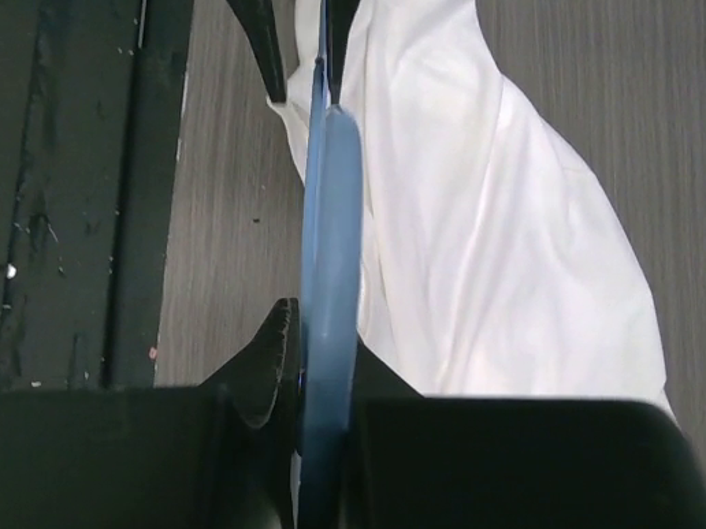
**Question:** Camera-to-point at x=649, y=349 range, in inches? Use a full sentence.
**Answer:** The range from the camera to the point at x=649, y=349 is 15.0 inches.

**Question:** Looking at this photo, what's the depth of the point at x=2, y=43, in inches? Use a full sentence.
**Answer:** The distance from the camera to the point at x=2, y=43 is 12.5 inches.

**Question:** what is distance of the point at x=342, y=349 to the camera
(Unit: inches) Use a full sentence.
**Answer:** The distance between the camera and the point at x=342, y=349 comes out to 2.9 inches.

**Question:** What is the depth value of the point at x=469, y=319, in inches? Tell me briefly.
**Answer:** The depth of the point at x=469, y=319 is 14.3 inches.

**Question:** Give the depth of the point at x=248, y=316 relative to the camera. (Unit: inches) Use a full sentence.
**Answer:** The camera is separated from the point at x=248, y=316 by 13.6 inches.

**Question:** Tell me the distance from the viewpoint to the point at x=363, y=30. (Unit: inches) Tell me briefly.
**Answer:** The point at x=363, y=30 is at a depth of 14.0 inches.

